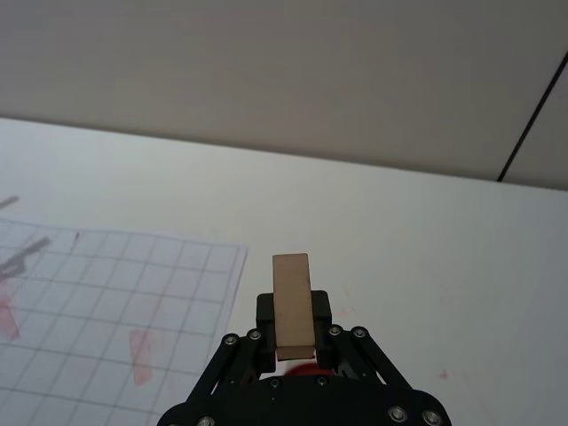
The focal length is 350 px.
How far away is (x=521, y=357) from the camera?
0.259 meters

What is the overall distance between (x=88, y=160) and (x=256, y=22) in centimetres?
24.2

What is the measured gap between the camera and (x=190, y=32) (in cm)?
33.5

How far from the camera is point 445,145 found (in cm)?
37.0

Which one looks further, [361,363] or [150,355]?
[150,355]

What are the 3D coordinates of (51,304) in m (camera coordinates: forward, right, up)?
(0.295, -0.200, -0.079)

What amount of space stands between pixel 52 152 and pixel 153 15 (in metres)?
0.201

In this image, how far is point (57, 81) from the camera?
40.7cm

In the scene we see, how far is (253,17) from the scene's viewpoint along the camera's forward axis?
1.028ft

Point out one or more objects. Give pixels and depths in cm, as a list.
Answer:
- paper [107,311]: 28.8 cm
- stamp [292,301]: 15.8 cm

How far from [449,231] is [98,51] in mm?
407

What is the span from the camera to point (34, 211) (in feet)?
1.156

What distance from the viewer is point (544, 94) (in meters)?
0.311

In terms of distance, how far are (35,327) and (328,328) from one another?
0.268 m

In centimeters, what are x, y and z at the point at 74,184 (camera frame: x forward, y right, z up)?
(37.4, -22.8, 3.1)

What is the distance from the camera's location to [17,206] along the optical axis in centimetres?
35.7

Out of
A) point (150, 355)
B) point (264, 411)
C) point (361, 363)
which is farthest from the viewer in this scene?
point (150, 355)

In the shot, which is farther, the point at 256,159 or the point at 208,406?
the point at 256,159
